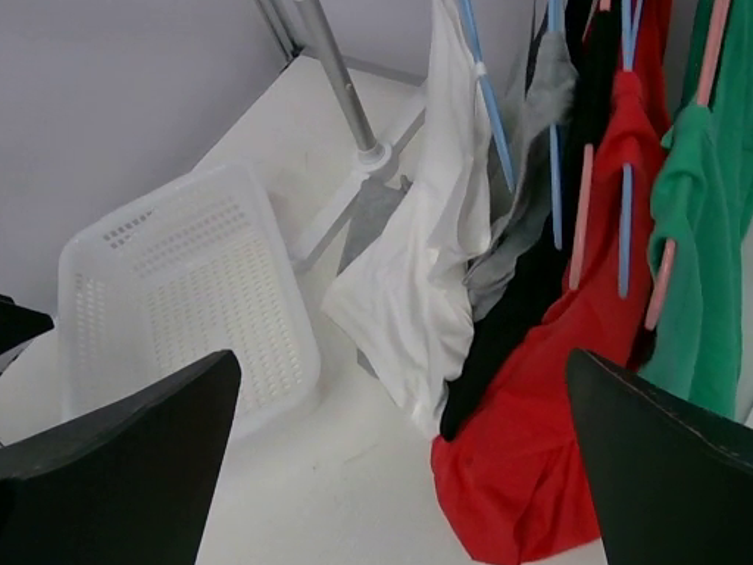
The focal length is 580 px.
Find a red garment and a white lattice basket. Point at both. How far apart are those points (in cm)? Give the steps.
Red garment: pixel (512, 489), depth: about 48.0 cm
White lattice basket: pixel (183, 275), depth: about 74.8 cm
Offset across the image: about 42.4 cm
Depth offset = 74.8 - 48.0 = 26.8 cm
Distance = sqrt(offset across the image^2 + depth offset^2) = sqrt(42.4^2 + 26.8^2) = 50.2 cm
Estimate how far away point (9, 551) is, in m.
0.066
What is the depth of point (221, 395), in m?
0.138
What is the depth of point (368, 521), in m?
0.538
